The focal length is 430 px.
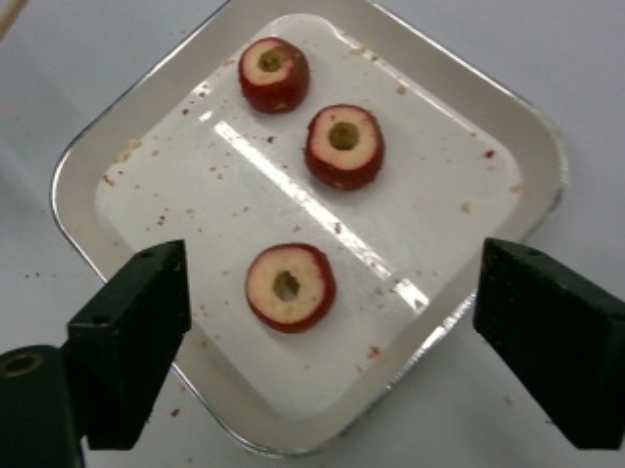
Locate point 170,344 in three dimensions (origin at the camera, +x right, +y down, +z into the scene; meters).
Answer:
(-0.029, 0.023, 0.087)

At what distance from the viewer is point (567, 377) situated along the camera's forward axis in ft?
0.241

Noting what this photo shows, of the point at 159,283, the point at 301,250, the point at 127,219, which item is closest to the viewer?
the point at 159,283

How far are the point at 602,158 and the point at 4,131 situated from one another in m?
0.258

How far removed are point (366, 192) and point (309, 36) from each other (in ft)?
0.258

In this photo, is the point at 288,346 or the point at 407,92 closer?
the point at 288,346

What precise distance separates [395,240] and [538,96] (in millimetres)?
83

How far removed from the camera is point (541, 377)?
81 mm

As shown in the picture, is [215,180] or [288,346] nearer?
[288,346]

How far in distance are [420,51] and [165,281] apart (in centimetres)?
13.5

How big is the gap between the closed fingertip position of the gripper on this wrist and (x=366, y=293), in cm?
4.7

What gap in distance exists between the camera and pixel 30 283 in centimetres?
17.2

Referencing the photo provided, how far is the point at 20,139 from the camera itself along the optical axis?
19.2cm

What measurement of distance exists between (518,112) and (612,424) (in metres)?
0.115

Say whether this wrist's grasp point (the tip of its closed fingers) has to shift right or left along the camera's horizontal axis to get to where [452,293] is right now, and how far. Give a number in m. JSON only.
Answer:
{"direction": "right", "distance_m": 0.043}

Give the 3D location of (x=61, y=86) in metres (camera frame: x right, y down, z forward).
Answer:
(-0.121, -0.071, 0.198)

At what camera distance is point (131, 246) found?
0.554 feet

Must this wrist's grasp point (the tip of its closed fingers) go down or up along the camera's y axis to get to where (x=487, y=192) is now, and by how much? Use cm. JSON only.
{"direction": "up", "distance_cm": 2.2}

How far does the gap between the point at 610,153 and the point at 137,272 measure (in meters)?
0.171

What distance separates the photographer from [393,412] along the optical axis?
0.478 feet

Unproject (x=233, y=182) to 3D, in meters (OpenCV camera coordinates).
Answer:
(-0.032, -0.021, 0.171)

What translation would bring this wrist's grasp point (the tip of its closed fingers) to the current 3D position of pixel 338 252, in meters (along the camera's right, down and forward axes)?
(0.006, 0.001, 0.046)

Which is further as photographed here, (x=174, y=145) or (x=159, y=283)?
(x=174, y=145)

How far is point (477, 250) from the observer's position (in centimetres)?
15.4

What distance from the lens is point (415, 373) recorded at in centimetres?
14.8

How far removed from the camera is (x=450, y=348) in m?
0.150

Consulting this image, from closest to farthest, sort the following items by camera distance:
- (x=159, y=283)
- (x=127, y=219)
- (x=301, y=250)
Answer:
(x=159, y=283) → (x=301, y=250) → (x=127, y=219)
